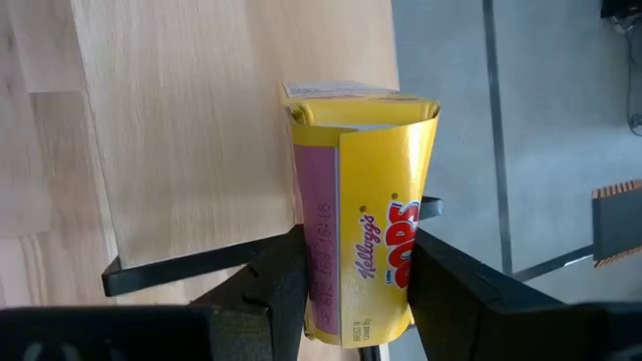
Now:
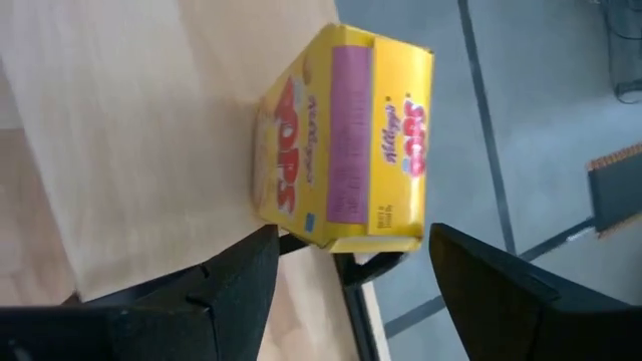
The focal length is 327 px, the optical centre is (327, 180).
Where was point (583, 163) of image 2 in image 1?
[589, 191]
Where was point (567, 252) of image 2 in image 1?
[562, 276]
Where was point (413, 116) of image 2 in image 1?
moved
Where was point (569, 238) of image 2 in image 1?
[566, 263]
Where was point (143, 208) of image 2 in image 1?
[189, 183]
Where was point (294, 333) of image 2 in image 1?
hidden
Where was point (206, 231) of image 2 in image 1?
[244, 213]
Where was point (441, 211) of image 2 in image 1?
[443, 221]
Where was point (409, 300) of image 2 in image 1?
hidden
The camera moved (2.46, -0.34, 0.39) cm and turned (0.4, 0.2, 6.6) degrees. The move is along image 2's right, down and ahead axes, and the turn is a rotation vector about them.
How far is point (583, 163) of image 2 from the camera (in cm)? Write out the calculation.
In image 1: (589, 191)
Lens distortion: small
With the camera's turn undone = (589, 191) rotated by (-0.4, -0.2, -6.6) degrees = (587, 163)
Parallax in x = 587 - 583 = 4 px, too small to triangulate
Depth by eye ≈ 202.2 cm
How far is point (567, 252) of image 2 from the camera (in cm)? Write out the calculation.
In image 1: (562, 276)
Lens distortion: small
With the camera's turn undone = (562, 276) rotated by (-0.4, -0.2, -6.6) degrees = (570, 251)
Parallax in x = 570 - 567 = 3 px, too small to triangulate
Depth by eye ≈ 194.6 cm
